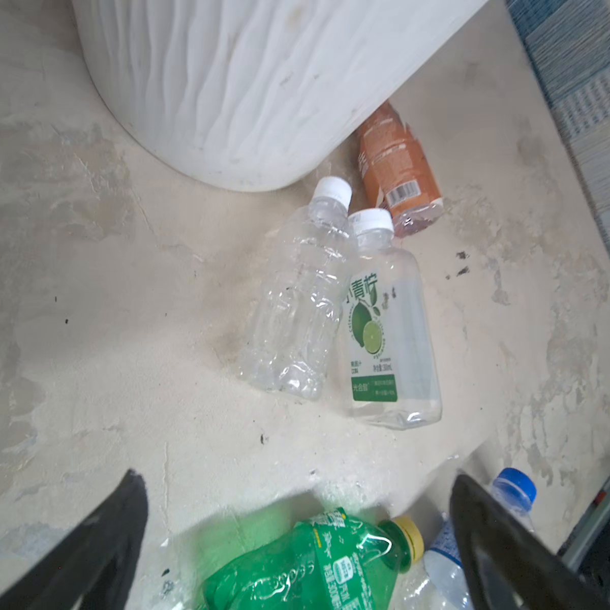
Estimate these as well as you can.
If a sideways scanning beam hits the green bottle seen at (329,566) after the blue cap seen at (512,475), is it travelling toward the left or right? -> left
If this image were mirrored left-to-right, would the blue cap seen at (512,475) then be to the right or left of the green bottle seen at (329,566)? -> left
